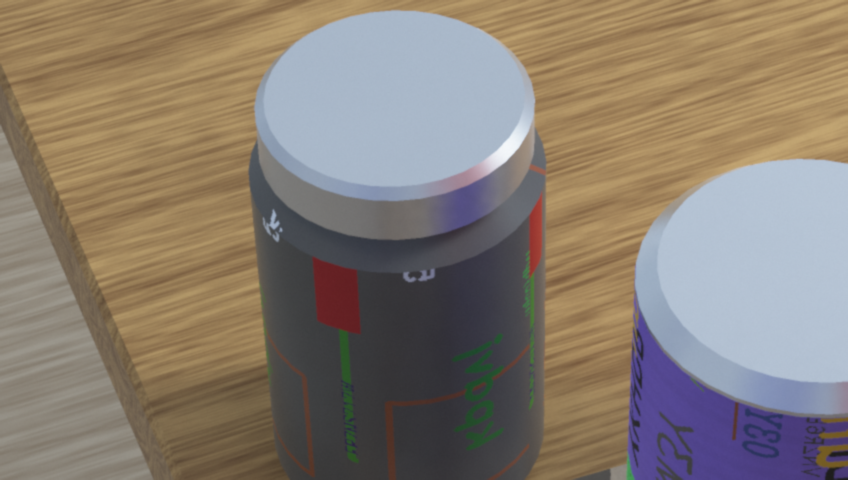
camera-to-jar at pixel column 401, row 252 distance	56.0 centimeters.
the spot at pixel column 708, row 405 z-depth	50.2 centimeters.
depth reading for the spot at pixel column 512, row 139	55.9 centimeters.
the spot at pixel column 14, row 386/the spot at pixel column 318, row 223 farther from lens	The spot at pixel column 14, row 386.
